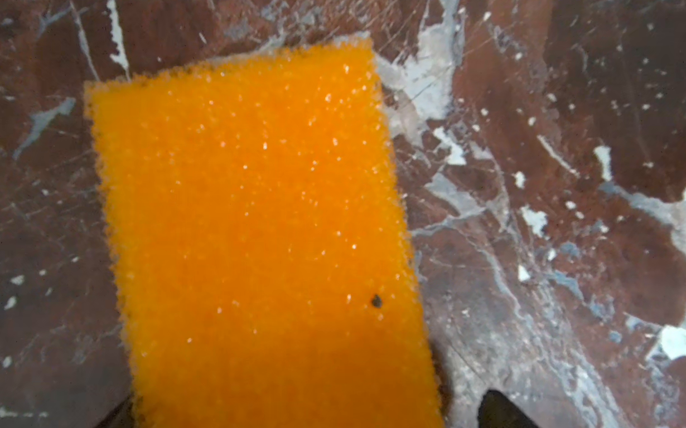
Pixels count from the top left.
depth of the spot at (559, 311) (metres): 0.117
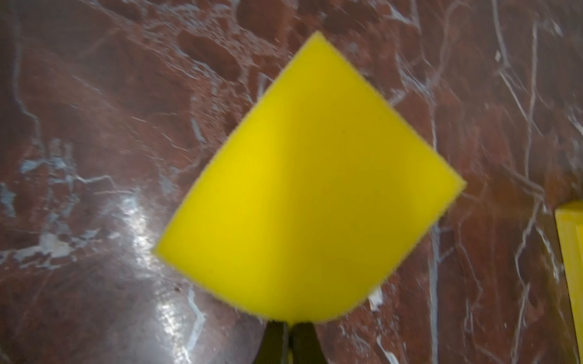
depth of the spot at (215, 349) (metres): 0.119
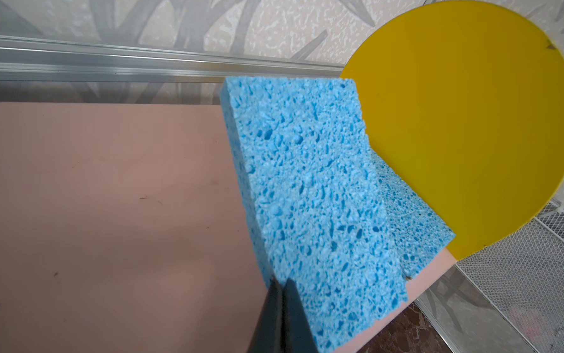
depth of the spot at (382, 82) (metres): 0.204
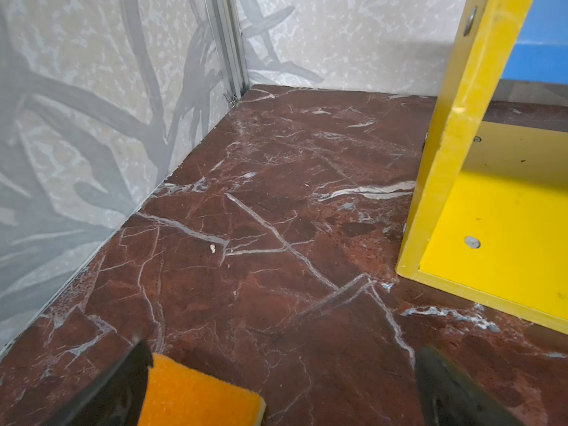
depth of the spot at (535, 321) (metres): 0.168
